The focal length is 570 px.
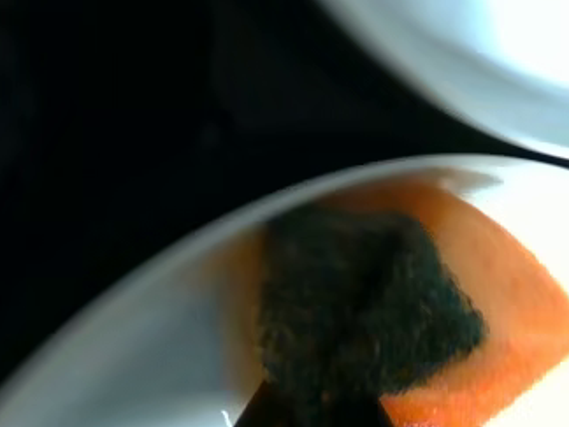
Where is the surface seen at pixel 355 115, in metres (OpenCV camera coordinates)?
(0.013, -0.018, 0.105)

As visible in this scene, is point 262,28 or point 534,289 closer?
point 262,28

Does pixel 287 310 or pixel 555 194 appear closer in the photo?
pixel 287 310

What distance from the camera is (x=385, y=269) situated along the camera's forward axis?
9.6cm

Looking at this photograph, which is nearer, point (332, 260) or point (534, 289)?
point (332, 260)

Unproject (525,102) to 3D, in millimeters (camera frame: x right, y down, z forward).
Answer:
(47, -22, 108)

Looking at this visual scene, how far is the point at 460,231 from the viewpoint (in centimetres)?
11.2

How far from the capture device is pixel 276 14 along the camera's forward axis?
0.317 feet

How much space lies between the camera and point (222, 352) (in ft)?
0.364

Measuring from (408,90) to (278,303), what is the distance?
0.152 feet

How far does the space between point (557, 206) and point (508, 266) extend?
17mm

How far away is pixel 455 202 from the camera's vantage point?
0.113 meters

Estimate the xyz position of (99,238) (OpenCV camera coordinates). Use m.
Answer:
(-0.032, 0.004, 0.100)

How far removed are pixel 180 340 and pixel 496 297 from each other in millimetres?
63

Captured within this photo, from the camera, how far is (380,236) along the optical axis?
0.325 ft

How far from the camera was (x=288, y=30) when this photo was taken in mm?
98

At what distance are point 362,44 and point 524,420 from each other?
0.300 ft

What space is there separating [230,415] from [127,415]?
0.065 feet

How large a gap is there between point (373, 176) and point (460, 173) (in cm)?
1.9

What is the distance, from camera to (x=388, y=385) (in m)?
0.093

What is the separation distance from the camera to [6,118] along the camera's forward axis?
0.091m
